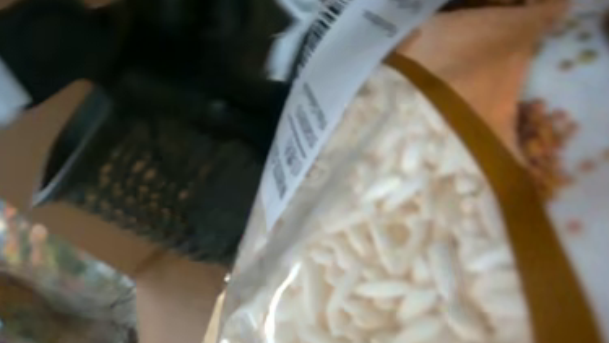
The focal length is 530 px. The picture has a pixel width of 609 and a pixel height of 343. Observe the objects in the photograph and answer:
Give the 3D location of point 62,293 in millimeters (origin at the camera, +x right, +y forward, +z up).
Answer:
(-1256, 2584, -634)

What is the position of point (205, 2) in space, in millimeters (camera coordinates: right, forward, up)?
(-67, 354, 114)

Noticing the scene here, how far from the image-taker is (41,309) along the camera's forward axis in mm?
2378

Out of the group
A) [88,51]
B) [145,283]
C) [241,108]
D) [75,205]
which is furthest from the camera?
[145,283]

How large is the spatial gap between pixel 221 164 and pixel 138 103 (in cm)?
27.8

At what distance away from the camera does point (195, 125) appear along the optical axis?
0.372m

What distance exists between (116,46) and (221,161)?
0.991 feet

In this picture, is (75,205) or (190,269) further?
(190,269)

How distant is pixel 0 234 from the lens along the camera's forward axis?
96.30 inches

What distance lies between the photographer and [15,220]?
8.042 feet

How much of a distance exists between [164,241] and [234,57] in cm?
37.8

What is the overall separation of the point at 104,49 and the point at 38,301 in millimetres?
2508

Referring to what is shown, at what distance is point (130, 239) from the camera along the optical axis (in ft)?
3.206

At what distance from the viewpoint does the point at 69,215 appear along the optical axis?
0.929 meters

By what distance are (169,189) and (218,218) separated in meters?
0.075

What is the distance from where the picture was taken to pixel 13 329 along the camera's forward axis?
2110 millimetres

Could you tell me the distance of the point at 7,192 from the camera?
0.884 meters

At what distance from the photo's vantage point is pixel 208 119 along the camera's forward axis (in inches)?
14.49

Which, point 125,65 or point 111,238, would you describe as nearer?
point 125,65

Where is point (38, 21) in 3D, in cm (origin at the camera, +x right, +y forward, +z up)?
(-16.7, 31.3, 9.4)

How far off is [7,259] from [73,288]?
36.5 cm

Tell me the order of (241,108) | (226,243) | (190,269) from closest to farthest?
(241,108) < (226,243) < (190,269)

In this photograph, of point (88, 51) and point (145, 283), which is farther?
point (145, 283)
